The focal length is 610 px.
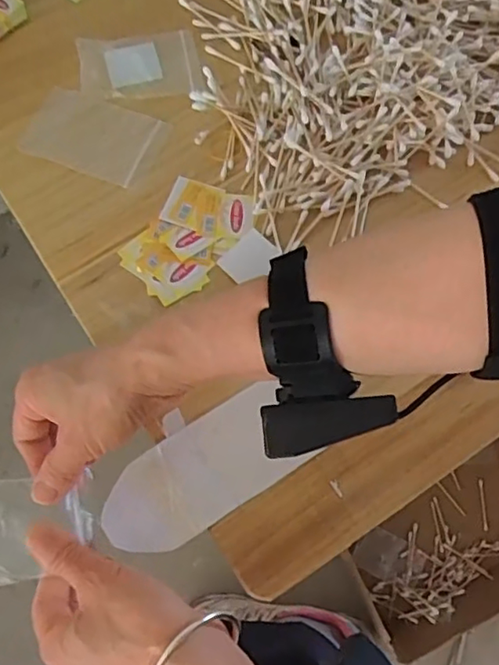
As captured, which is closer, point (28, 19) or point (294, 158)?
point (294, 158)

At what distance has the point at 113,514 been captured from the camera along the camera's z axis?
38.5 centimetres

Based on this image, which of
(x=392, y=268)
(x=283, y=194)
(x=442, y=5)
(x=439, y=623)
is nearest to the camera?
(x=392, y=268)

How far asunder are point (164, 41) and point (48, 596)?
17.46 inches

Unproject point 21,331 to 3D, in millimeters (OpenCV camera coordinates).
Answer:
(-371, 0, 992)

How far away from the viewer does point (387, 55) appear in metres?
0.484

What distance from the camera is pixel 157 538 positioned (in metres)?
0.382

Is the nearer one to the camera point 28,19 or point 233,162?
point 233,162

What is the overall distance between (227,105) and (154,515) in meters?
0.320

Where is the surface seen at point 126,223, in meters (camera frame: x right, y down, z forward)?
(-0.094, -0.082, 0.470)

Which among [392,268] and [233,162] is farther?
[233,162]

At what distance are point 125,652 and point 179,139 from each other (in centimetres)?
37.2

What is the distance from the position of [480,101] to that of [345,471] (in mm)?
312

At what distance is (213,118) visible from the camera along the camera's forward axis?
1.627 feet

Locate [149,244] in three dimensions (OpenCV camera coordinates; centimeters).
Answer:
(-7.5, -6.5, 45.9)

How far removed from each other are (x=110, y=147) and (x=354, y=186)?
195mm

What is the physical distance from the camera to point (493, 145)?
49.4 cm

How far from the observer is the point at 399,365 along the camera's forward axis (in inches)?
11.85

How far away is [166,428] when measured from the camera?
0.409 meters

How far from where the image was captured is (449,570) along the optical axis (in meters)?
0.824

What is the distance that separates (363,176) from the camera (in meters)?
0.467

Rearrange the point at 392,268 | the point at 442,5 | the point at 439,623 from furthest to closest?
1. the point at 439,623
2. the point at 442,5
3. the point at 392,268

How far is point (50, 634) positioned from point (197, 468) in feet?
0.423
